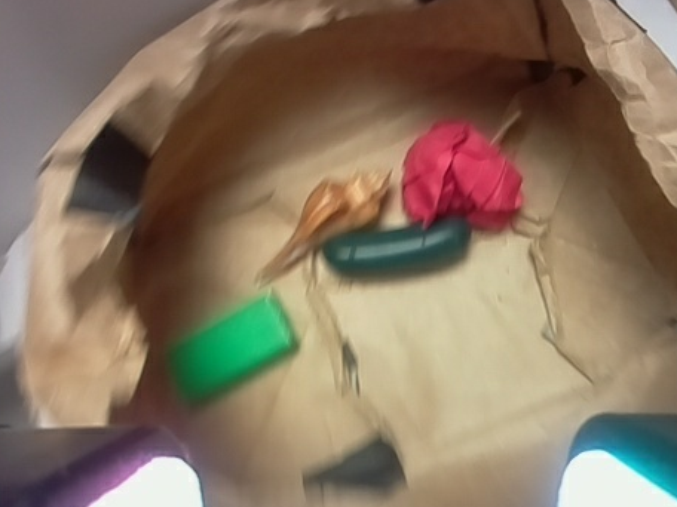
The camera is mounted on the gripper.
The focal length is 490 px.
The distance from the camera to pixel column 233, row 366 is 242mm.
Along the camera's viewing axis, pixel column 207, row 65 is 200mm out.
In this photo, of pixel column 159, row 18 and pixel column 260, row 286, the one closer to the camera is pixel column 159, row 18.
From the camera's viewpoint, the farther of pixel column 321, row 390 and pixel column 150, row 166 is pixel column 321, row 390.
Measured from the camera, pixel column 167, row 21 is 224mm away.
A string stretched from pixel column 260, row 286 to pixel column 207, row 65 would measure 112mm.
